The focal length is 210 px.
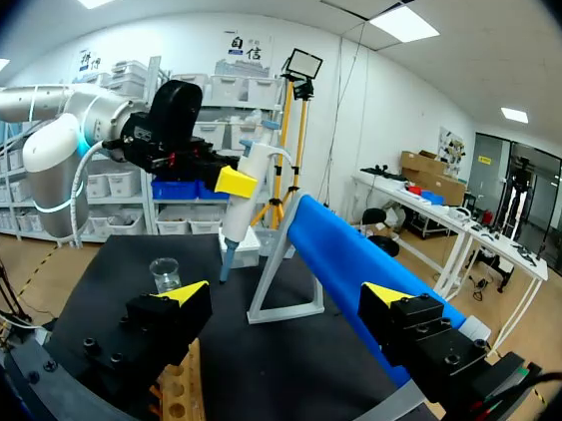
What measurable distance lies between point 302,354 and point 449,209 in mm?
1679

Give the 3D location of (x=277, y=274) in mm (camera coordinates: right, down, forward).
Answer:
(-11, 170, 540)

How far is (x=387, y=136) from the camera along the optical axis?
2.68 meters

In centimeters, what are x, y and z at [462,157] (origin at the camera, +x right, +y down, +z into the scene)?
(406.8, -121.3, 330.2)

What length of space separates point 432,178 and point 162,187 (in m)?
3.26

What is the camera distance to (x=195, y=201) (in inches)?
67.43

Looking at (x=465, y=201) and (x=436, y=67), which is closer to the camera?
(x=436, y=67)

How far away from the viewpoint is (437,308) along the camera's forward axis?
5.2 centimetres

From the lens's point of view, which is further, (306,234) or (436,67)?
(436,67)

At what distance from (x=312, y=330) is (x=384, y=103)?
122.41 inches

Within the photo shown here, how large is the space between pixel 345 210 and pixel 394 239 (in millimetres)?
939

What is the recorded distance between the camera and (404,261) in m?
2.03

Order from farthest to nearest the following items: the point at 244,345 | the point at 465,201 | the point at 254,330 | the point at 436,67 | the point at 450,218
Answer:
1. the point at 465,201
2. the point at 436,67
3. the point at 450,218
4. the point at 254,330
5. the point at 244,345

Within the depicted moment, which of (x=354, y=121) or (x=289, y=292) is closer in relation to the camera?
(x=289, y=292)

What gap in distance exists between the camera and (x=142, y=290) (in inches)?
15.75

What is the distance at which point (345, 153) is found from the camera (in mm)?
2584

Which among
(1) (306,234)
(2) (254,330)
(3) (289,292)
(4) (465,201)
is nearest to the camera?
(1) (306,234)

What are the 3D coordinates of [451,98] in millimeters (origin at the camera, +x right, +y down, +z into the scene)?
(3446, -2301, 2747)

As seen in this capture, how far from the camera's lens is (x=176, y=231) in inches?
70.53

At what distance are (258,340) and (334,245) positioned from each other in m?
0.26

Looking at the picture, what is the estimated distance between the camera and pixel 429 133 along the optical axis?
9.453 ft

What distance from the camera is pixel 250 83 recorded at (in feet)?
5.04

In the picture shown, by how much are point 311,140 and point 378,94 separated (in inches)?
50.77
